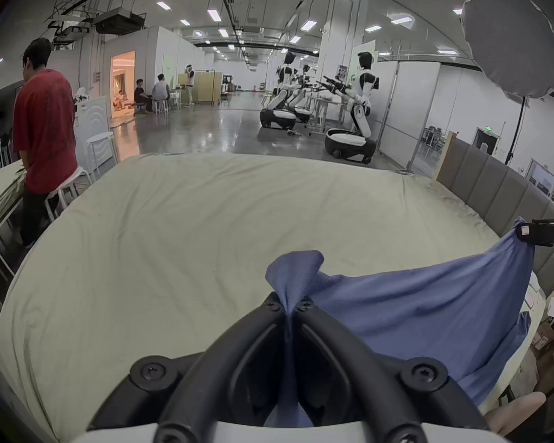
Is the surface at 127,218 located more distant from the camera compared to the surface at 249,79?
Answer: no
What distance is there between the surface at 302,112 and the surface at 249,79 (feet)? Leave out the unit.
Answer: 11.0
Quick sanity check: the surface at 302,112 more than 30 feet out from the camera?
Answer: no
Measure how far the surface at 220,130 and the surface at 127,218 are from each other. Give it in feet. Leave out the unit.
Answer: 11.2
Camera-to-surface at 410,137 range (feet)? Leave out the unit.
Answer: 7.6
Tell me the distance from the viewpoint to the surface at 236,302. Give it in feet. Leave out the unit.
Answer: 1.1
Which sits further from the lens, the surface at 220,130 or the surface at 196,191?
Answer: surface at 220,130
